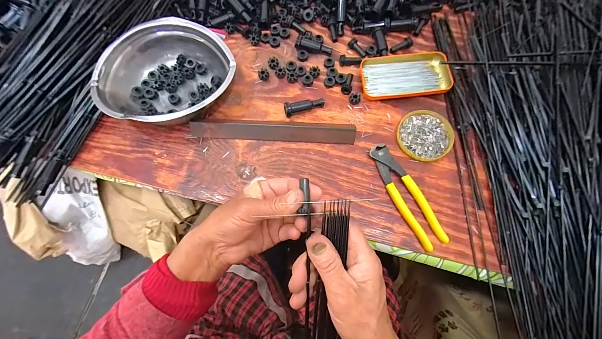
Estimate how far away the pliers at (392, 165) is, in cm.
38.6
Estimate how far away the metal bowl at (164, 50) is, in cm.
43.2
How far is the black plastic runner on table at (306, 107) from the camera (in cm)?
43.4
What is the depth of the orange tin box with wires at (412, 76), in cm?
44.6
